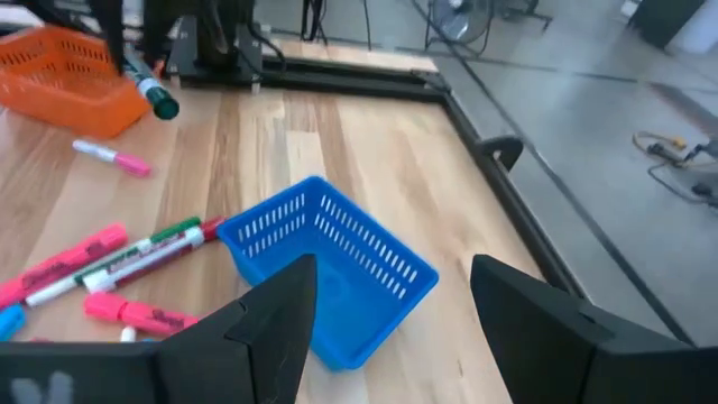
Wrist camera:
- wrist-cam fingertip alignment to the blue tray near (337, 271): Left 3.3 cm, down 12.6 cm.
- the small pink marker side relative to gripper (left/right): Left.
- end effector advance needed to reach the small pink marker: 27.4 cm.
